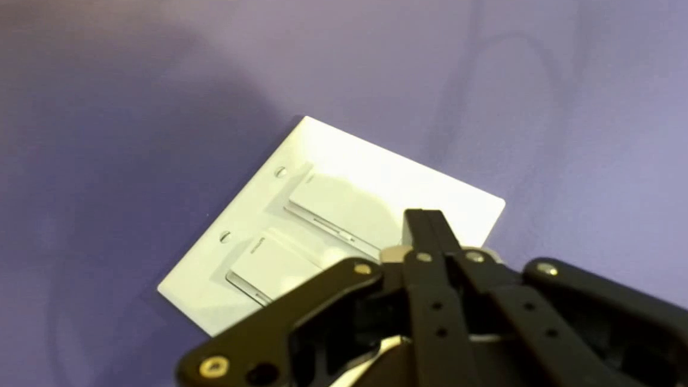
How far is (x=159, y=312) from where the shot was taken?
21.8cm

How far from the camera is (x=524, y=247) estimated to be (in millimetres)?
199

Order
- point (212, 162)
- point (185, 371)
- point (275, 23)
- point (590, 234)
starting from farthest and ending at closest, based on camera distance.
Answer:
point (275, 23), point (212, 162), point (590, 234), point (185, 371)

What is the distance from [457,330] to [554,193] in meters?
0.145

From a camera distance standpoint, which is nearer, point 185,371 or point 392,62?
point 185,371

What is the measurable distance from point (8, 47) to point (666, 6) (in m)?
0.490

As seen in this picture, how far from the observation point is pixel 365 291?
11.4 centimetres

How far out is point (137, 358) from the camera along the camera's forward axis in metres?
0.208

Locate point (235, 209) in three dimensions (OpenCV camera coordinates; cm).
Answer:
(-5.9, 0.9, 23.9)

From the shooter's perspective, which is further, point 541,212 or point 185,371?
point 541,212

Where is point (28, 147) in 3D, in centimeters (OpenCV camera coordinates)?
(-21.6, -3.2, 30.1)

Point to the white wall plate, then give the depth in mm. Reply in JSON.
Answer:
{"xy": [378, 167], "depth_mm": 232}

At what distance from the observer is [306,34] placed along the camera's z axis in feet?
0.988

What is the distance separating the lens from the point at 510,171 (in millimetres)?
219

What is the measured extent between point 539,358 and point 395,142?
171mm

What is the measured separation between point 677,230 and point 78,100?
0.369 m

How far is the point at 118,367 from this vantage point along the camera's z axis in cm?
20.7

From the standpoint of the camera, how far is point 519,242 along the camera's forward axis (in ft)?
0.658
